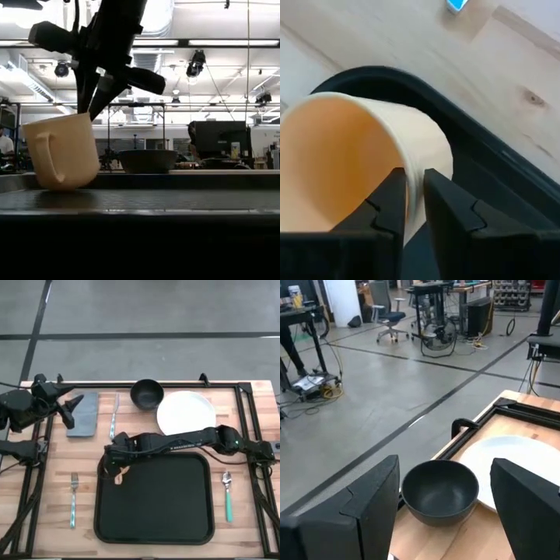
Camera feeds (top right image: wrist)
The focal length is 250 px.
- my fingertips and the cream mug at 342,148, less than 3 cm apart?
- No
